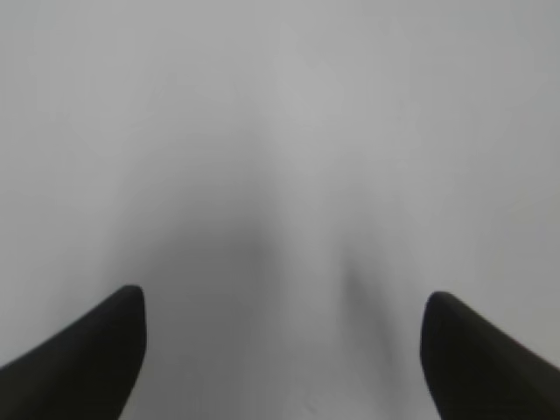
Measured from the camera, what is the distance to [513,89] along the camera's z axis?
0.241 m

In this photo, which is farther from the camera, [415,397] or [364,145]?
[364,145]

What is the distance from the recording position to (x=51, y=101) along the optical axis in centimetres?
25.2

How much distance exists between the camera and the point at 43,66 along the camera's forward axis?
26.4cm

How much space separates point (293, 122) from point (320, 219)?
2.36 inches

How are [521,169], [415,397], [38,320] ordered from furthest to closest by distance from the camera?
1. [521,169]
2. [38,320]
3. [415,397]

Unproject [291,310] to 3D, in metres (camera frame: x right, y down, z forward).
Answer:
(0.005, 0.051, 0.192)

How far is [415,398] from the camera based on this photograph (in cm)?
17.5

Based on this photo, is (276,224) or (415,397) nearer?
(415,397)

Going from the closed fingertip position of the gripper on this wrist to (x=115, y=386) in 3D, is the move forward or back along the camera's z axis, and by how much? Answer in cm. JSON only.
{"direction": "back", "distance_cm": 2.0}

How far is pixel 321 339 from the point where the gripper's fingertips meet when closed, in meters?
0.074

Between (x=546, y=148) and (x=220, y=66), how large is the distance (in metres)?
0.184

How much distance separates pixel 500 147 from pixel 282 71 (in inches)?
4.97

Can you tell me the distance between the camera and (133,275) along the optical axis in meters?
0.203

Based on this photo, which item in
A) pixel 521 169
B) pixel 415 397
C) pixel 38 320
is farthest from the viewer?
pixel 521 169

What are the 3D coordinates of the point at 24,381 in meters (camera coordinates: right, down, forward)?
(-0.044, 0.032, 0.074)

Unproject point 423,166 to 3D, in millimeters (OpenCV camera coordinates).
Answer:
(73, -15, 221)

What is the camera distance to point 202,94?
0.817ft

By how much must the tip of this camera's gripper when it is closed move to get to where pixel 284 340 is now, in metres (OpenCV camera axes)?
(0.000, 0.031, 0.066)

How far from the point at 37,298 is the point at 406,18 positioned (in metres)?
0.256

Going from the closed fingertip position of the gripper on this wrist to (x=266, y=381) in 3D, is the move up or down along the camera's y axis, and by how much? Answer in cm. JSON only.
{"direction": "down", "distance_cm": 4.6}

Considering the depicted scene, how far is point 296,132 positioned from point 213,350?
0.118m

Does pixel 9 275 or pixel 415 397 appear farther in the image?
pixel 9 275

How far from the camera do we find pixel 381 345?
0.184m

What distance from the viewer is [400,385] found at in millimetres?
177

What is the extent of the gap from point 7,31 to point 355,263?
265mm

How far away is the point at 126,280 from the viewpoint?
7.94 inches
